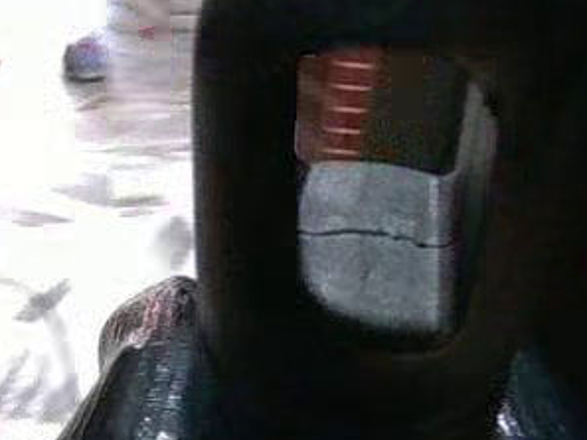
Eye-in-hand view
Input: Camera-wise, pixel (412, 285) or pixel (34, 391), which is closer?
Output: pixel (412, 285)
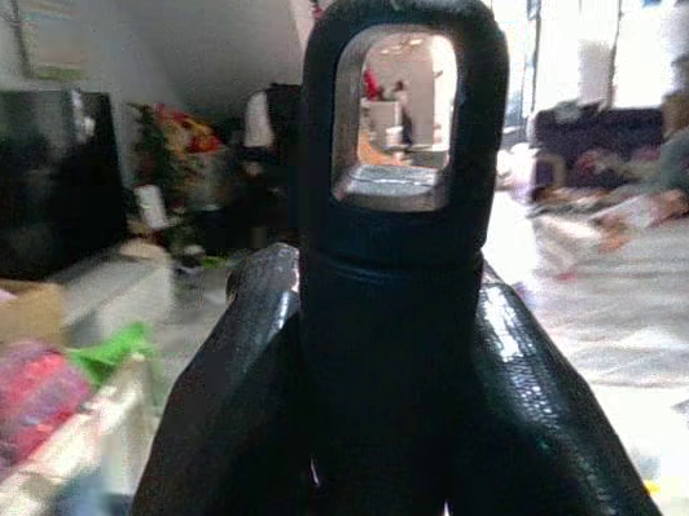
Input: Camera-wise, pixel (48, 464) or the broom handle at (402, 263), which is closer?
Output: the broom handle at (402, 263)
